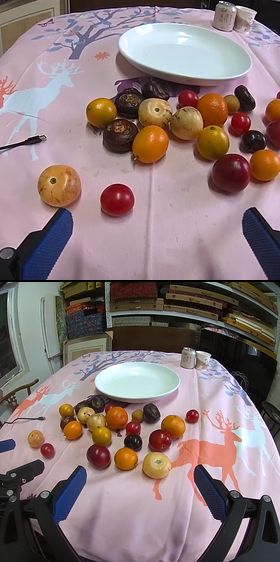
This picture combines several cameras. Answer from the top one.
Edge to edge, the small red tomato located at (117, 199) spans 3.1 centimeters.
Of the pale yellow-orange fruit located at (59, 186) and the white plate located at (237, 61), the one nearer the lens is the pale yellow-orange fruit.
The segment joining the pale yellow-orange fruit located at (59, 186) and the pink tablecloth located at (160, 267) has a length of 11.5 centimeters.
